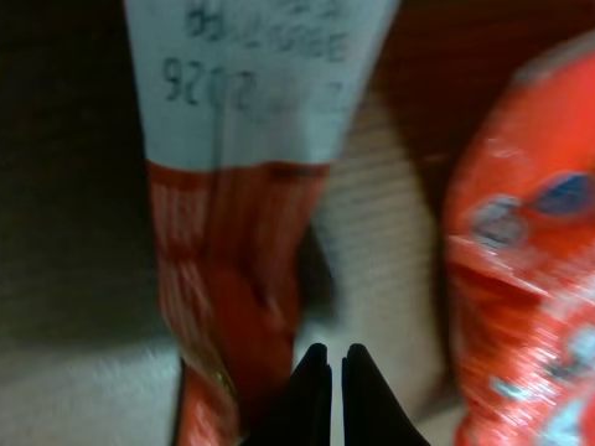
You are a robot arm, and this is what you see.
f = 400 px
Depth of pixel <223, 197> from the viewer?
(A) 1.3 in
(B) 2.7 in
(B) 2.7 in
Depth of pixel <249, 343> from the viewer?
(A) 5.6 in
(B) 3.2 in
(B) 3.2 in
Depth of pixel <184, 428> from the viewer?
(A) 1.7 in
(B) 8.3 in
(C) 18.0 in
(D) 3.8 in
(D) 3.8 in
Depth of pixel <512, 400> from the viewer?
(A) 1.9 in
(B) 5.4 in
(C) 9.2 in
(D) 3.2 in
(D) 3.2 in
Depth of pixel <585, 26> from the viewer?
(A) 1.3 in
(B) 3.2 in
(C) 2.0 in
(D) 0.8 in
(B) 3.2 in
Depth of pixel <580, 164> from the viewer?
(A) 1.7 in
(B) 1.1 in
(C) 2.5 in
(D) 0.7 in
(C) 2.5 in
